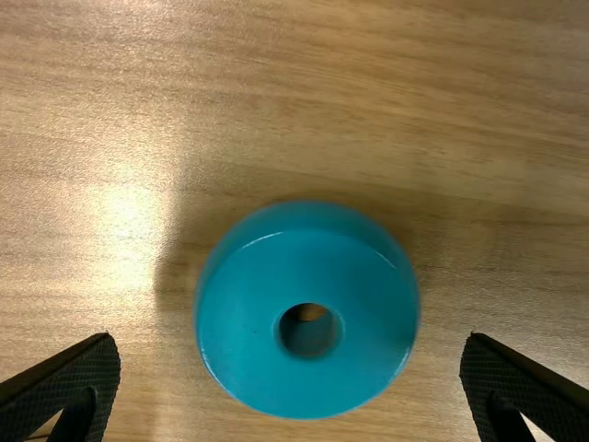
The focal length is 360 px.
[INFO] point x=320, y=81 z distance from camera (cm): 9
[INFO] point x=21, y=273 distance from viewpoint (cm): 11
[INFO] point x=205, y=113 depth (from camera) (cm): 9
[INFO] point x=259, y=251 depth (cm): 8
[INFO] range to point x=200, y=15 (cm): 9
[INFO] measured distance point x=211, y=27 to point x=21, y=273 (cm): 9
